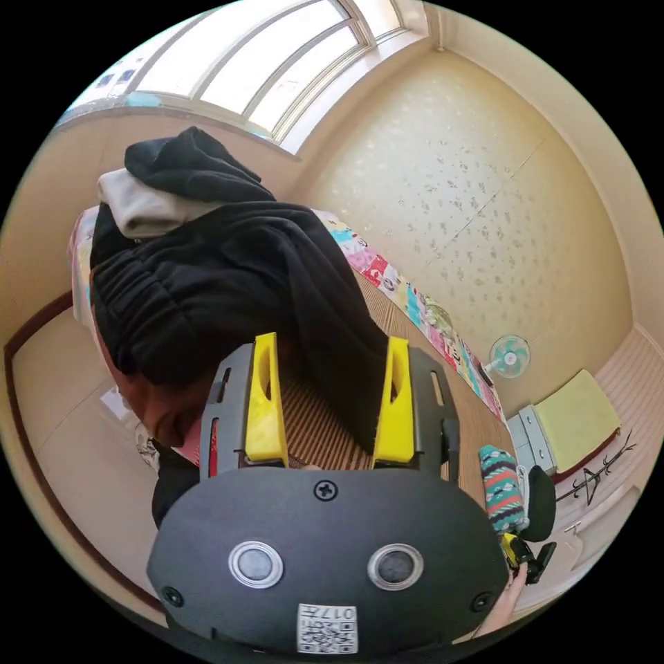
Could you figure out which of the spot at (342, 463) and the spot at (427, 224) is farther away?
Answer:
the spot at (427, 224)
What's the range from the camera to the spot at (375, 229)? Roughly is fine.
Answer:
Roughly 1.5 metres from the viewpoint.
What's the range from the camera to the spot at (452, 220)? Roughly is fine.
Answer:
1.3 metres.
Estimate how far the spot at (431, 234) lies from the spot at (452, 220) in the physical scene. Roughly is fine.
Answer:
Somewhere around 0.2 metres.
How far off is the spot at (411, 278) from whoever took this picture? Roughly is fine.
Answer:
Its depth is about 1.6 metres.
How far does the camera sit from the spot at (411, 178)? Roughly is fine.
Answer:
Roughly 1.2 metres from the viewpoint.
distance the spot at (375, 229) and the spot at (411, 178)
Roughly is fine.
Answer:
Best guess: 0.6 metres.
